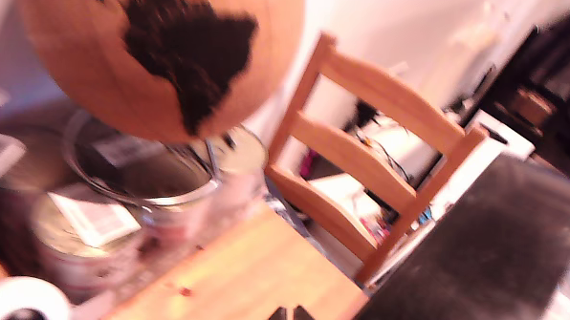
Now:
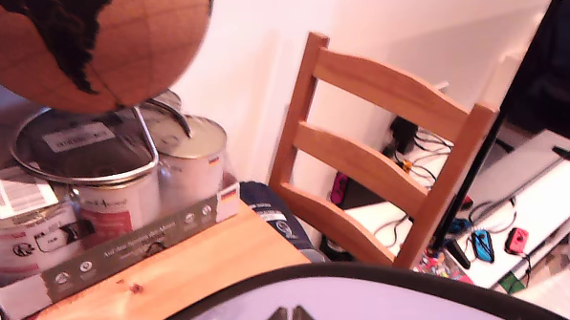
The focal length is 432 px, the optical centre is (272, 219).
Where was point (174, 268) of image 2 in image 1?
[214, 270]
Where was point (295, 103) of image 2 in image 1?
[297, 96]
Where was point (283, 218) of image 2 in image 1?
[282, 206]
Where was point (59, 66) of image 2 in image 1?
[181, 119]
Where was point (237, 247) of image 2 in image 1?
[264, 247]
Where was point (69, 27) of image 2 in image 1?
[204, 91]
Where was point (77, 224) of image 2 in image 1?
[146, 240]
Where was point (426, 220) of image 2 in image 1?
[411, 216]
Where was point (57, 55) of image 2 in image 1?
[184, 112]
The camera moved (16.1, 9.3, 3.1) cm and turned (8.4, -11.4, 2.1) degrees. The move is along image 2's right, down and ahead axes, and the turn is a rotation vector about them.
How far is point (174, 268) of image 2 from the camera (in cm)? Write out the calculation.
Same point in image 1: (214, 270)
Lens distortion: small
Without the rotation = (214, 270) rotated by (-8.4, 11.4, -2.1) degrees = (303, 336)
Disparity in x = 303 − 174 = 129 px
Pixels from centre = 303 − 272 = 31 px
Depth = (focal length × move right − pixels from centre × move ahead) ÷ disparity = (432 × 16.1 − 31 × 3.1) ÷ 129 = (6955.2 − 96.1) ÷ 129 = 6859.1 ÷ 129 = 53.2 cm
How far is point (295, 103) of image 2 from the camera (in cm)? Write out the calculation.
Same point in image 1: (297, 96)
Lens distortion: small
Without the rotation = (297, 96) rotated by (-8.4, 11.4, -2.1) degrees = (380, 157)
Disparity in x = 380 − 295 = 85 px
Pixels from centre = 380 − 272 = 108 px
Depth = (focal length × move right − pixels from centre × move ahead) ÷ disparity = (432 × 16.1 − 108 × 3.1) ÷ 85 = (6955.2 − 334.8) ÷ 85 = 6620.4 ÷ 85 = 77.9 cm
